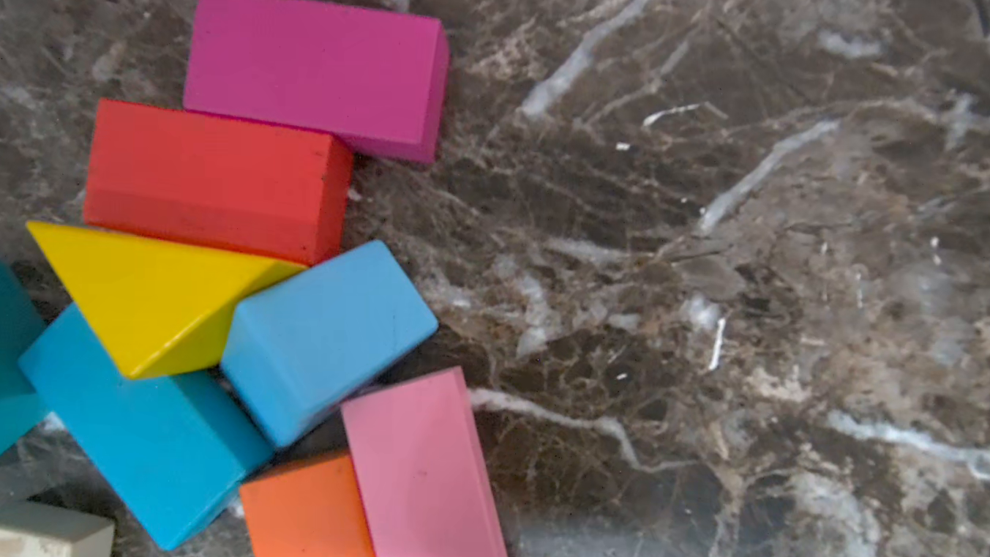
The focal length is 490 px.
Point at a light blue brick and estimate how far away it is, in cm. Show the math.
Location: (326, 329)
Edge pixels: (237, 393), (406, 274)
Span in the image = sqrt((406 - 237)**2 + (393 - 274)**2) = 207 px
True span ~ 5.0 cm
Depth = focal length * true span / span in the image = 490 * 5.0 / 207 = 11.8 cm
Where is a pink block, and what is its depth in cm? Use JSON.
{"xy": [341, 69], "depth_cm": 11.7}
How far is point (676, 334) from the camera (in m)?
0.126
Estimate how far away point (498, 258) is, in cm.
12.9
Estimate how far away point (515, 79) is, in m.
0.128
